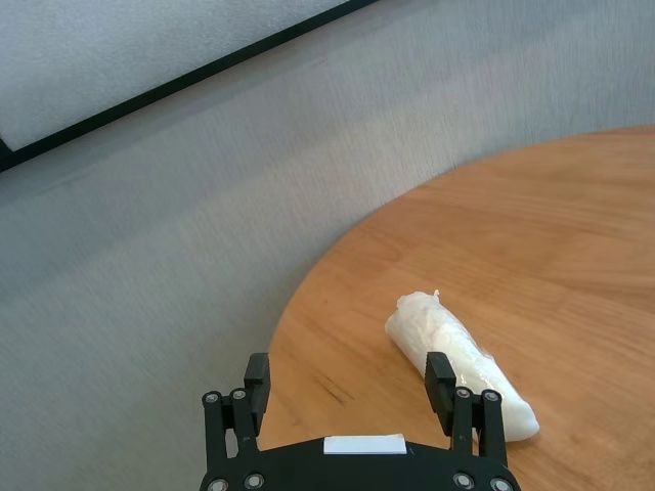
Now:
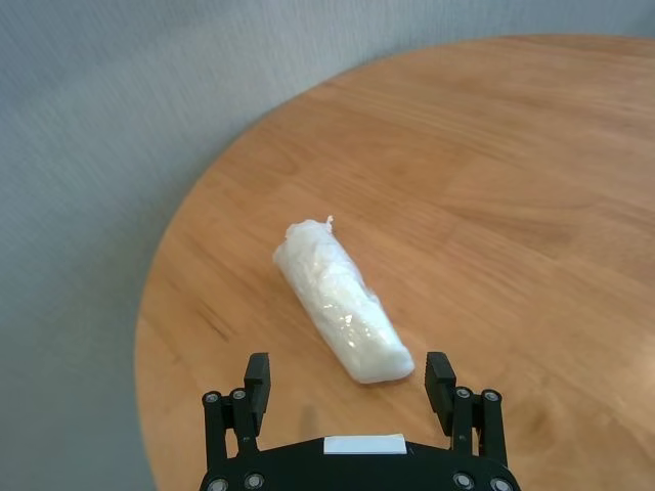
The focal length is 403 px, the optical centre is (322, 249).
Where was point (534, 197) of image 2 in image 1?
[649, 266]
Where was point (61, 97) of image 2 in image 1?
[211, 205]
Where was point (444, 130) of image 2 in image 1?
[541, 214]
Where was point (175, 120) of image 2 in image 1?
[293, 221]
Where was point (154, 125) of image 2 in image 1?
[276, 225]
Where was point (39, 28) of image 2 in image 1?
[204, 157]
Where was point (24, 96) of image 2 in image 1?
[186, 206]
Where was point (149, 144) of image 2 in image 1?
[272, 242]
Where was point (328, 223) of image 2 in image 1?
[435, 295]
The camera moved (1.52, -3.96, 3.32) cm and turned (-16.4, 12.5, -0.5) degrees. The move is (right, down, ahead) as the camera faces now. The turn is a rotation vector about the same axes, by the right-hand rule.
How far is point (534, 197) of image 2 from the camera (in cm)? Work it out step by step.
In image 1: (649, 266)
Lens distortion: small
Without the rotation = (649, 266) rotated by (16.4, -12.5, 0.5) degrees = (530, 156)
Parallax in y = 156 − 197 = -41 px
Pixels from centre = 156 − 249 = -93 px
Depth = (focal length × move down − pixels from centre × move ahead) / parallax = (403 × (-3.96) − (-93) × 3.32) / (-41) = (-1595.88 − (-308.76)) / (-41) = -1287.12 / (-41) = 31.4 cm
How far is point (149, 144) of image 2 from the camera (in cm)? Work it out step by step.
In image 1: (272, 242)
Lens distortion: small
Without the rotation = (272, 242) rotated by (16.4, -12.5, 0.5) degrees = (174, 118)
Parallax in y = 118 − 144 = -26 px
Pixels from centre = 118 − 249 = -131 px
Depth = (focal length × move down − pixels from centre × move ahead) / parallax = (403 × (-3.96) − (-131) × 3.32) / (-26) = (-1595.88 − (-434.92)) / (-26) = -1160.96 / (-26) = 44.7 cm
